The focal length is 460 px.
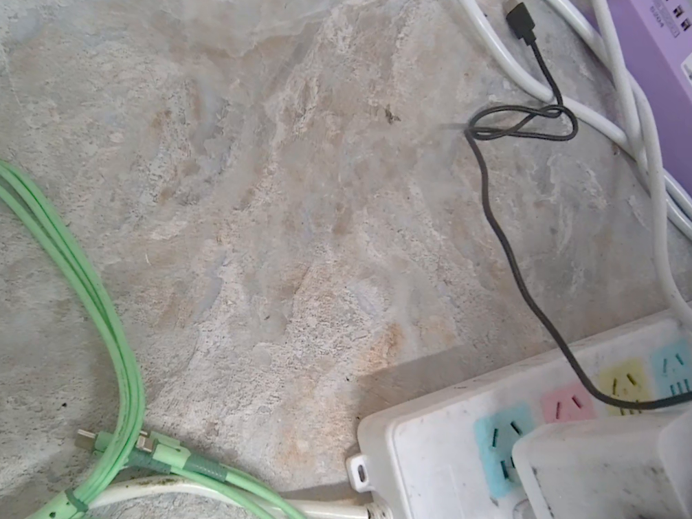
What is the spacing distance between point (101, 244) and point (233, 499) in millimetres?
118

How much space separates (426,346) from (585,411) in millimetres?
83

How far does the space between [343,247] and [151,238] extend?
96 millimetres

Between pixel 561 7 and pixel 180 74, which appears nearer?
pixel 180 74

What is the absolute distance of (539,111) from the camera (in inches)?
13.06

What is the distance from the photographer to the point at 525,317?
0.953 feet

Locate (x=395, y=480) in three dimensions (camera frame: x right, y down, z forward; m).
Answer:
(0.020, 0.089, 0.195)

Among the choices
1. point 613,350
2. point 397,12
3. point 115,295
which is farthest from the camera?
point 397,12

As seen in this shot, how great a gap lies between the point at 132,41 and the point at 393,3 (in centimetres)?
15.5

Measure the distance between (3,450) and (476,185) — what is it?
0.893ft

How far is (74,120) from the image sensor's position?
193 mm

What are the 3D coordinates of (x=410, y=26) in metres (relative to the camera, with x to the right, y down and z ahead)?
(0.033, -0.124, 0.302)

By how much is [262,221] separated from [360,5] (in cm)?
13.8

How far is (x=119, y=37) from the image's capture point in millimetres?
213

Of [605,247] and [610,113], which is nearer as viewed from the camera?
[605,247]

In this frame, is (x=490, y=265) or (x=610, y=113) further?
(x=610, y=113)

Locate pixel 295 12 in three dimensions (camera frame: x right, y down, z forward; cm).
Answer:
(-3.0, -12.0, 26.5)

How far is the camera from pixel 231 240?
0.703ft

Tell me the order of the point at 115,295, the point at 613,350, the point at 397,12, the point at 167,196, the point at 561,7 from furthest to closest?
the point at 561,7
the point at 397,12
the point at 613,350
the point at 167,196
the point at 115,295

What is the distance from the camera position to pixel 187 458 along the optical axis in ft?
0.55

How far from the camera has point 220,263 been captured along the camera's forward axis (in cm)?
20.9

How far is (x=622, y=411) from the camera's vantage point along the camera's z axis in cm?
26.4

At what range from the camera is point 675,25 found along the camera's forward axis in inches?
14.37
